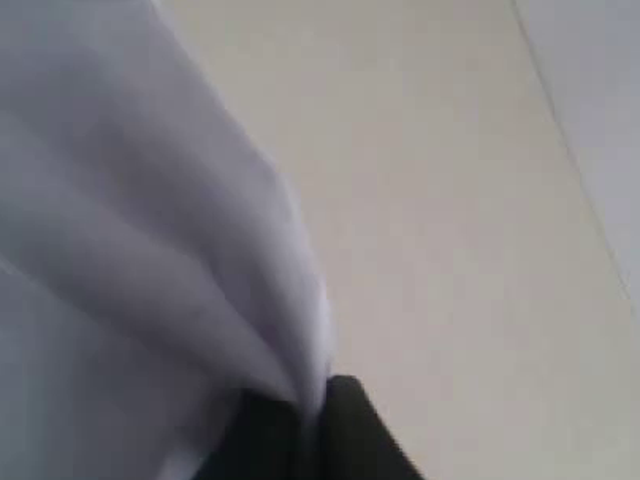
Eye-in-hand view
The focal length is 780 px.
In this picture, how far from the camera is the surface at [415, 287]?
0.578m

Where along the depth axis is the surface at [518, 320], counting from the camera?
0.626m

Not the pixel distance, the real one: how far is the surface at [319, 434] from the surface at [488, 476]?
0.505m

Looking at this photo, what's the depth of the surface at [574, 257]?
0.681m

The surface at [588, 53] is how far from the camera?
0.669m

Measure the straight-line distance from the surface at [518, 320] to the surface at [574, 257].
0.096m

If you measured from the camera, would the surface at [344, 95] or the surface at [319, 434] be closer?
the surface at [319, 434]

